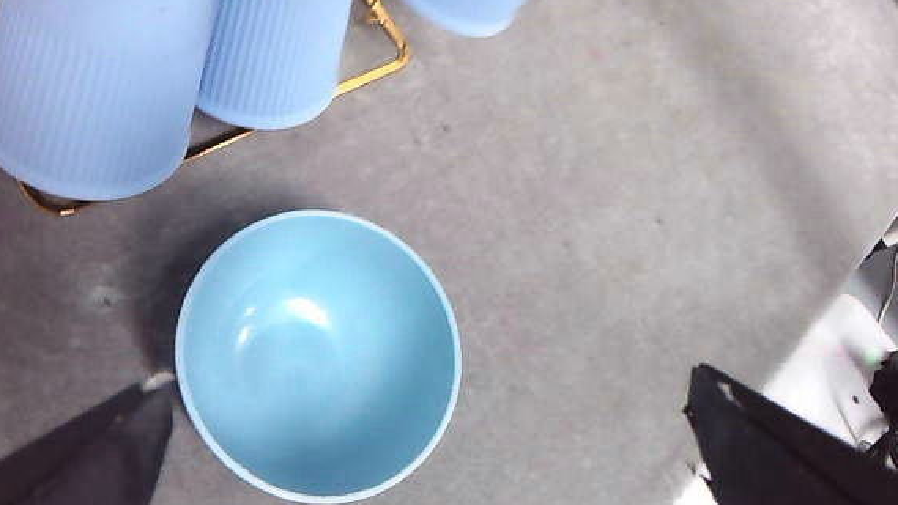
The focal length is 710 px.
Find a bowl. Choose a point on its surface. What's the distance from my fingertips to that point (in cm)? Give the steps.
Where the fingertips would meet: at (438, 391), depth ≈ 12.3 cm
Bowl: at (317, 353), depth ≈ 34.1 cm
Ahead = object depth - fingertip depth = 34.1 - 12.3 = 21.8 cm
Right of the fingertips ≈ -5.6 cm
Down from the fingertips ≈ 3.4 cm
Distance = √(ahead² + right² + down²) = √(21.8² + (-5.6)² + 3.4²) = 22.8 cm
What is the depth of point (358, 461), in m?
0.303
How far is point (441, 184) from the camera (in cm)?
42.7
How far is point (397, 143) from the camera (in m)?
0.424
